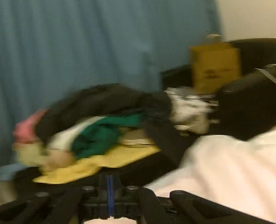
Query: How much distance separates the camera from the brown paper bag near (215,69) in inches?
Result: Roughly 43.9 in
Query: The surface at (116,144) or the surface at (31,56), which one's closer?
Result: The surface at (116,144)
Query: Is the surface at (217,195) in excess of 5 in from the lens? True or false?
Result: True
